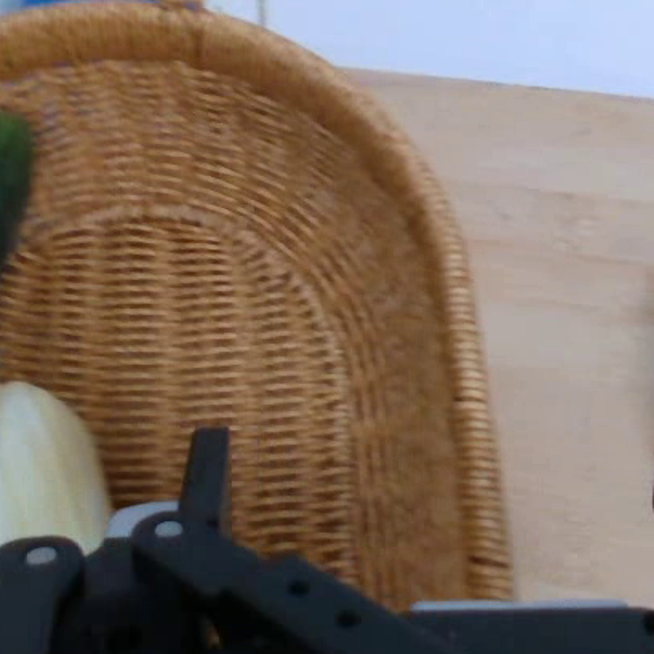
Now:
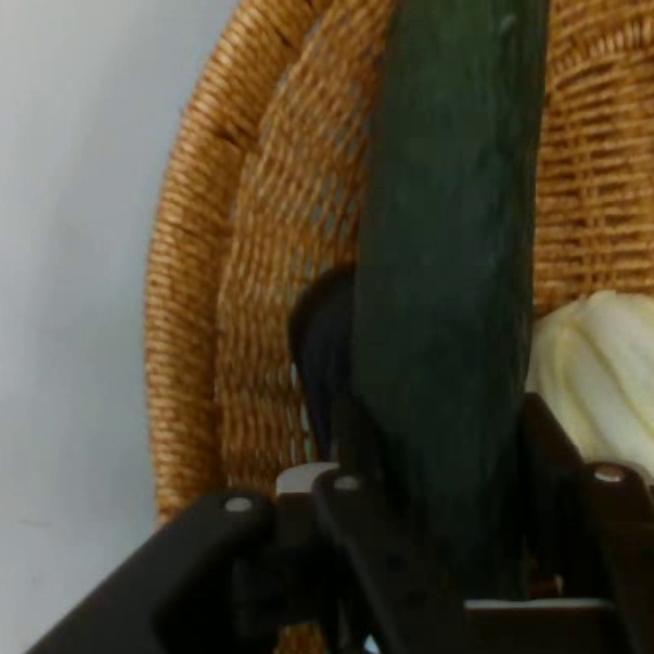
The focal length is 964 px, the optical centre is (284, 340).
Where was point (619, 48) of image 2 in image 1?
[96, 222]
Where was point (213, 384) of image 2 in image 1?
out of view
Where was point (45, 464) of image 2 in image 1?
out of view
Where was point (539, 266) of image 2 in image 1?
[10, 361]
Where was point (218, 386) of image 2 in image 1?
out of view
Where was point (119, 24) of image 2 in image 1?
out of view
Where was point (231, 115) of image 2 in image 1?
out of view
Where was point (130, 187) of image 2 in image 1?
out of view
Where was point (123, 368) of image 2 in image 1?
out of view
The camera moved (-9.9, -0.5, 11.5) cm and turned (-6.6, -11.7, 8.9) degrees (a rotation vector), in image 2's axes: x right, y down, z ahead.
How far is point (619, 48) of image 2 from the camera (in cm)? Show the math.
Match in image 1: (96, 222)
Lens distortion: small
Corrected for the turn = (96, 222) rotated by (6.6, 11.7, -8.9) degrees = (268, 126)
Shift in x = 268 - 619 = -351 px
Pixels from centre = 268 - 284 = -16 px
Depth = (focal length * move right - pixels from centre * move ahead) / shift = (964 * (-9.9) - (-16) * 11.5) / (-351) = (-9543.6 - (-184)) / (-351) = -9359.6 / (-351) = 26.7 cm
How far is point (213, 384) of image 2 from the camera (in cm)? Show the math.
Match in image 1: out of view, so can't triangulate
Depth ≈ 24.1 cm
